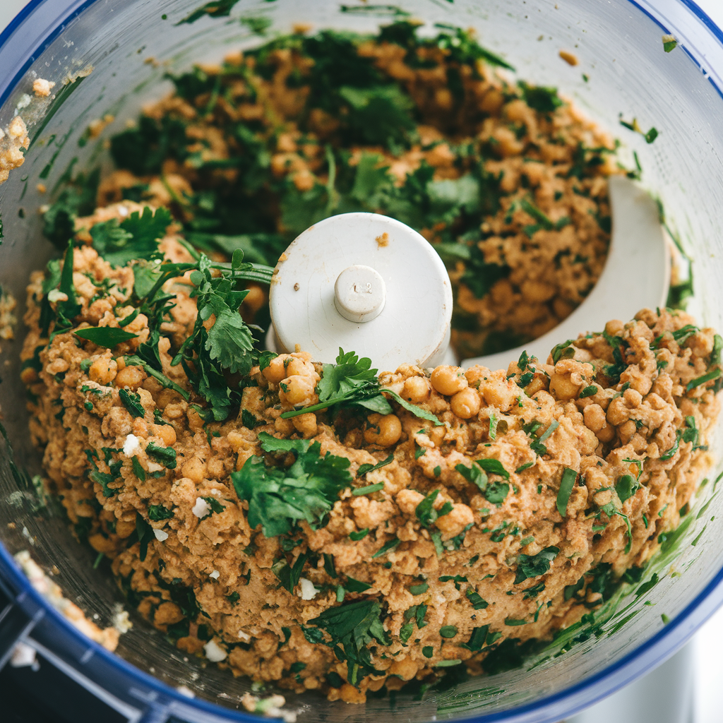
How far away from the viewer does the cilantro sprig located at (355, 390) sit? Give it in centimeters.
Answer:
23.2
